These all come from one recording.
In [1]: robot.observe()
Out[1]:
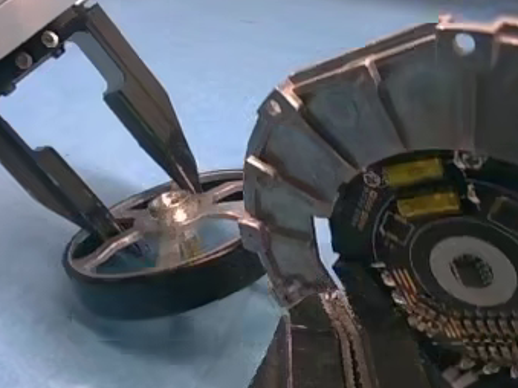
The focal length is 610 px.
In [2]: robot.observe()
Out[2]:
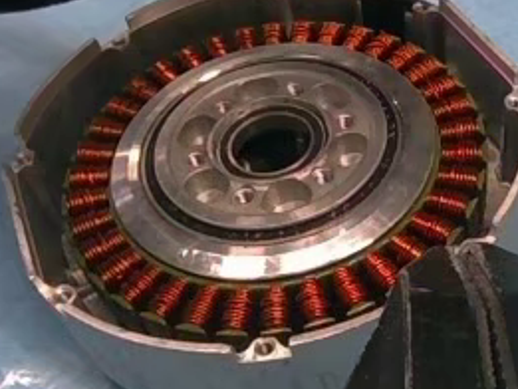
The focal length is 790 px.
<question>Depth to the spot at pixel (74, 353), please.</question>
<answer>about 16.3 cm</answer>
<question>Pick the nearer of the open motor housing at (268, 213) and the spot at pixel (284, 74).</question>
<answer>the open motor housing at (268, 213)</answer>
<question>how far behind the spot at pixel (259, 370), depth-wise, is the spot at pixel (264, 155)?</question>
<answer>about 3.5 cm</answer>
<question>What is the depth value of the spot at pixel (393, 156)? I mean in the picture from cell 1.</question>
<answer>about 9.8 cm</answer>
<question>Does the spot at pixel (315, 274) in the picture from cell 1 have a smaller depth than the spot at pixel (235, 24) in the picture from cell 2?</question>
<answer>yes</answer>
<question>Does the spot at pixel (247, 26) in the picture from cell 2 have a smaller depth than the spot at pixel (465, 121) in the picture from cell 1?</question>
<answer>no</answer>
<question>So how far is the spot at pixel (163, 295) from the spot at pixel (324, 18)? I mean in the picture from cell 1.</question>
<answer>about 32.6 cm</answer>
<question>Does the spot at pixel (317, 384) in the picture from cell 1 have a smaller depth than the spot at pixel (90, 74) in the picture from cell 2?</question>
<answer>yes</answer>
